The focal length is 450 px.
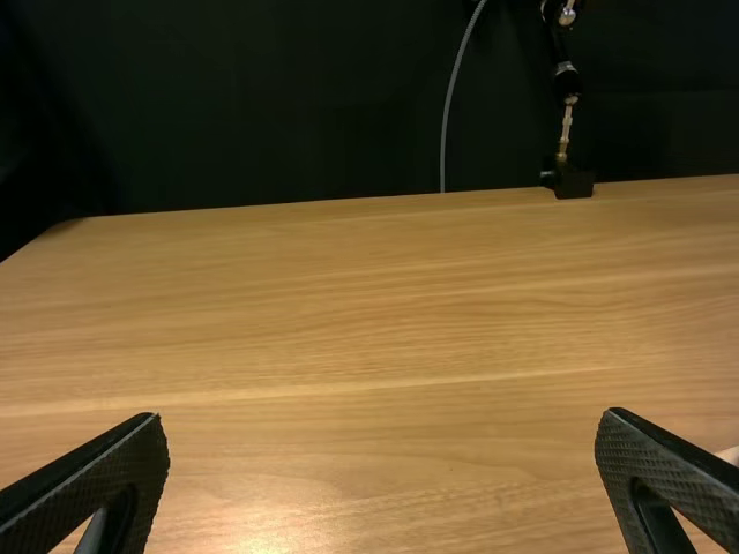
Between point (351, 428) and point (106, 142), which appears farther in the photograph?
point (106, 142)

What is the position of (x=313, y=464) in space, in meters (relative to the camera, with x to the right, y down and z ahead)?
(-0.034, 0.109, 0.258)

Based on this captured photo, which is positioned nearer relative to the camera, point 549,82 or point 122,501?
point 122,501

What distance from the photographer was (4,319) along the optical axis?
40.2cm

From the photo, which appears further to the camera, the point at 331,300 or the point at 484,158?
the point at 484,158

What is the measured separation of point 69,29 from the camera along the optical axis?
0.576 meters

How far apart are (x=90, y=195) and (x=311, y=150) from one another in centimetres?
34.6

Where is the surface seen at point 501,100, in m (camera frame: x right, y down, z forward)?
(0.185, -0.251, 0.648)

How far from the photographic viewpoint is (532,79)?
2.082ft

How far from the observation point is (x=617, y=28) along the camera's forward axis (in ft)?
2.031

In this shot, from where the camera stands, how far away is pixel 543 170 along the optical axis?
1.979ft

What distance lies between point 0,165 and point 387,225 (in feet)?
1.383

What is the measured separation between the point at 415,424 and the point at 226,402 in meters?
0.127

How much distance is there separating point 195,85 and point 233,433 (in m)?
0.516

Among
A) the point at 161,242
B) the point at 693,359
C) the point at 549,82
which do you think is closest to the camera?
the point at 693,359

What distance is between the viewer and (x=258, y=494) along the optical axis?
24.3 centimetres

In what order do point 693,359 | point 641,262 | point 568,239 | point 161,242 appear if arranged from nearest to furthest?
point 693,359 < point 641,262 < point 568,239 < point 161,242

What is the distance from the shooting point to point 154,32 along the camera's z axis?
58.3 centimetres

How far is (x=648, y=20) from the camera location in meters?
0.615

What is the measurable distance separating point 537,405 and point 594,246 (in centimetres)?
24.2

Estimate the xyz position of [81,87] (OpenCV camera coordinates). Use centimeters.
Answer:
(-39.9, -25.7, 61.0)

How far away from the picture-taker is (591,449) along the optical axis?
10.06 inches

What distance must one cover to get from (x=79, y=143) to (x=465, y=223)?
1.847 feet
